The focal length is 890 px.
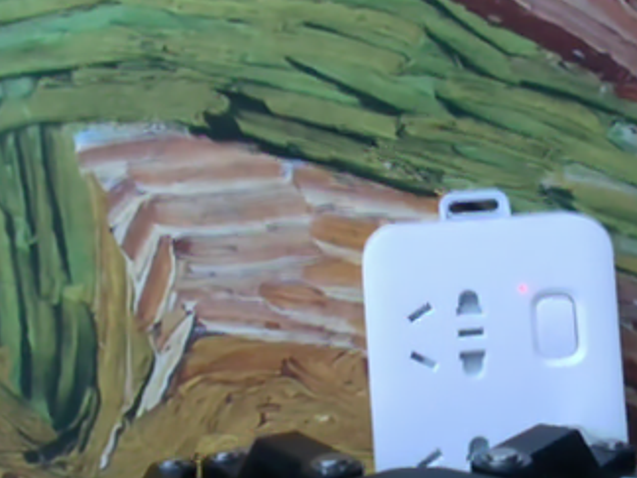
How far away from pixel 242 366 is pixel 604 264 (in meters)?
0.117

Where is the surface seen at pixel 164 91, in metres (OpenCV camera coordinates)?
(-0.048, -0.046, 0.285)

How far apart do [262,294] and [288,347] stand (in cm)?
1.9

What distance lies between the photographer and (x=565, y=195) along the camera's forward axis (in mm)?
276

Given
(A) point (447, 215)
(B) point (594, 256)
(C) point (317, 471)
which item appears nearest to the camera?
(C) point (317, 471)

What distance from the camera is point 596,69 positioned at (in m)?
0.274

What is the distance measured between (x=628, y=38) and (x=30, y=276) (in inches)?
7.96

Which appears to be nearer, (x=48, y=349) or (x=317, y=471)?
(x=317, y=471)

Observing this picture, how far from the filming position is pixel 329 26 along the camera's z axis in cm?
28.0

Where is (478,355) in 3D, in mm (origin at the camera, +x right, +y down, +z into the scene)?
(46, 33, 253)

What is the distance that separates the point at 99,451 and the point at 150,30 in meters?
0.132

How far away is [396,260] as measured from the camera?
25.4 cm

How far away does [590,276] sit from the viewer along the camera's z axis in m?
0.250

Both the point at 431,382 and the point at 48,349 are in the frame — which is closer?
the point at 431,382

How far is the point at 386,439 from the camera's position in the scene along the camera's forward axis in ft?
0.839

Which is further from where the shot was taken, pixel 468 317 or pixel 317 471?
pixel 468 317

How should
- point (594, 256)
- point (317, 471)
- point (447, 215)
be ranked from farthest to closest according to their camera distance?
point (447, 215), point (594, 256), point (317, 471)

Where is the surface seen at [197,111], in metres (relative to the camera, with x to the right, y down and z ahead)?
(-0.038, -0.040, 0.284)

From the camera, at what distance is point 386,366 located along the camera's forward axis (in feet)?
0.837

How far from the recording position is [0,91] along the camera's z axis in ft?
0.948

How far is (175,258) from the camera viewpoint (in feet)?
0.940

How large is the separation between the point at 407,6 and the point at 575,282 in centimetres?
10.2

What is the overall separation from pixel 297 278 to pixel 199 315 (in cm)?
3.3
